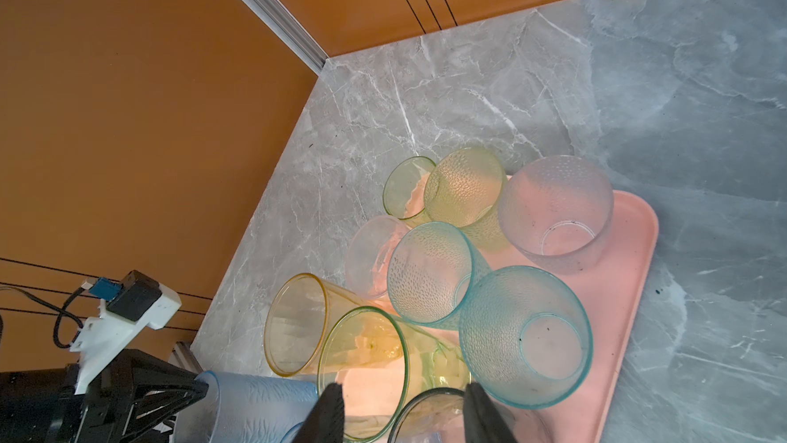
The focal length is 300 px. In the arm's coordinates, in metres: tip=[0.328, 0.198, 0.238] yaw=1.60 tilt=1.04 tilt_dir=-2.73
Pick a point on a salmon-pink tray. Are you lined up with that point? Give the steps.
Salmon-pink tray: at (608, 286)
Spot straight below the gripper: (508, 396)
Error right in the image ≈ 0.067 m
Error up in the image ≈ 0.080 m
Image right, in the arm's axes = (cos(yaw), sin(yaw)) = (cos(1.60), sin(1.60)) = (-0.029, 1.000)
Image up, in the arm's axes = (-sin(yaw), cos(yaw)) = (-1.000, -0.029)
Move = error right × image right + error up × image up = 0.067 × (-0.029, 1.000) + 0.080 × (-1.000, -0.029) = (-0.082, 0.065) m
Goal = tip + move = (0.328, 0.198) + (-0.082, 0.065) = (0.246, 0.263) m
Distance to move = √((-0.082)² + 0.065²) = 0.105 m
Lined up (within 0.02 m)? 0.105 ≥ 0.02, so no
